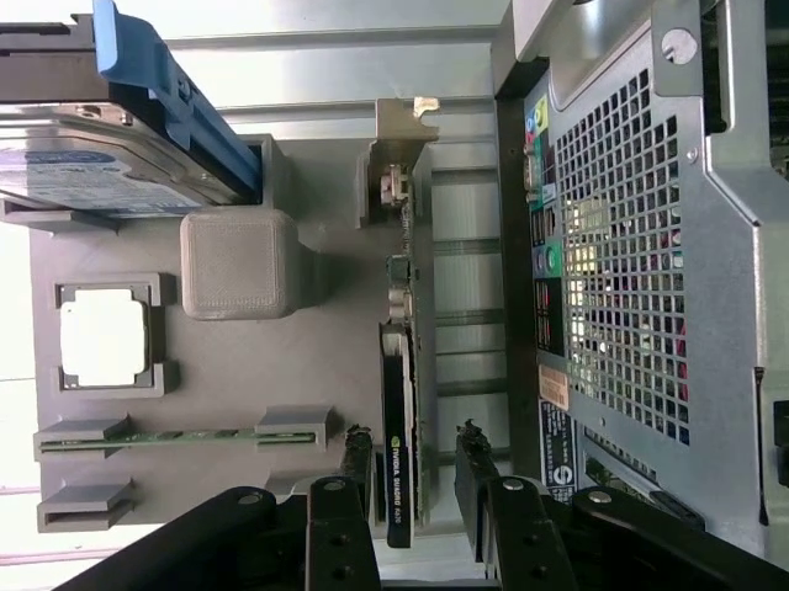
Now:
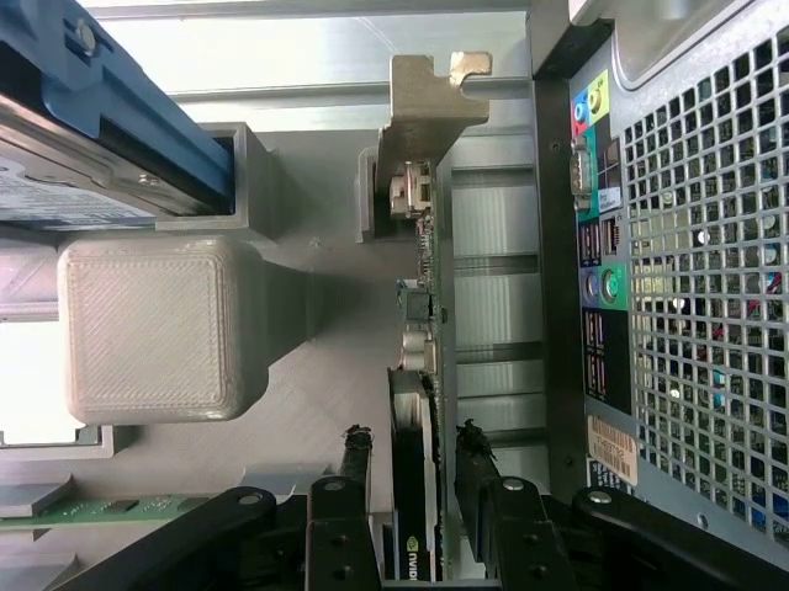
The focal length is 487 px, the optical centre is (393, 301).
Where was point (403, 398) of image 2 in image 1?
[389, 337]
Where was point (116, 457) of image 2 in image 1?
[165, 397]
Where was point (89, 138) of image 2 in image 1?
[184, 151]
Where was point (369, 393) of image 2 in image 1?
[365, 349]
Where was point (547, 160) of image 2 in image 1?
[506, 163]
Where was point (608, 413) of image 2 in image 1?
[551, 359]
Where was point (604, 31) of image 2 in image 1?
[544, 64]
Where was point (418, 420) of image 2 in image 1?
[400, 351]
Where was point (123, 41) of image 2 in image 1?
hidden
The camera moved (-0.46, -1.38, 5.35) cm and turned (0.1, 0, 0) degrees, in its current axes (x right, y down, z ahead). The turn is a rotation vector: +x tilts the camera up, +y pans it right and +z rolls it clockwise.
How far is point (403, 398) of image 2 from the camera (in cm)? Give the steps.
In image 1: (389, 337)
Lens distortion: small
Without the rotation = (389, 337) rotated by (-0.1, 0, 0) degrees = (389, 338)
Disparity in y = 338 - 398 = -60 px
Pixels from centre = 338 - 301 = 37 px
Depth = (focal length * move down - pixels from centre * move ahead) / disparity = (487 * (-1.38) - 37 * 5.35) / (-60) = (-672.06 - 197.95) / (-60) = -870.01 / (-60) = 14.5 cm
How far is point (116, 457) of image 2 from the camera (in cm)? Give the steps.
In image 1: (165, 397)
Lens distortion: small
Without the rotation = (165, 397) rotated by (-0.1, 0, 0) degrees = (165, 398)
Disparity in y = 398 - 457 = -59 px
Pixels from centre = 398 - 301 = 97 px
Depth = (focal length * move down - pixels from centre * move ahead) / disparity = (487 * (-1.38) - 97 * 5.35) / (-59) = (-672.06 - 518.95) / (-59) = -1191.01 / (-59) = 20.2 cm
